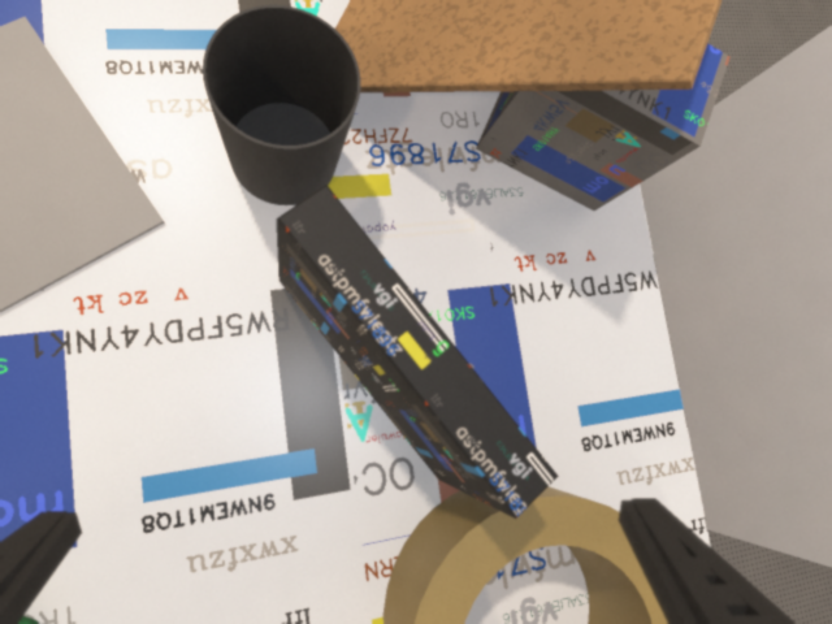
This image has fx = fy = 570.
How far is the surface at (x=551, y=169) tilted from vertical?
0°
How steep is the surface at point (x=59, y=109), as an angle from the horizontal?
0°
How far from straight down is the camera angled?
16°
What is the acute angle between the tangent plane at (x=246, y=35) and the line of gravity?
2°
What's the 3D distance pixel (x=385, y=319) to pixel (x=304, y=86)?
128 mm
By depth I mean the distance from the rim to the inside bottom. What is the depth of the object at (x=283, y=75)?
61 mm
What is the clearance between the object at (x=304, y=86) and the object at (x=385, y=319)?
22 mm
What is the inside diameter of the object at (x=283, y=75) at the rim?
50 mm
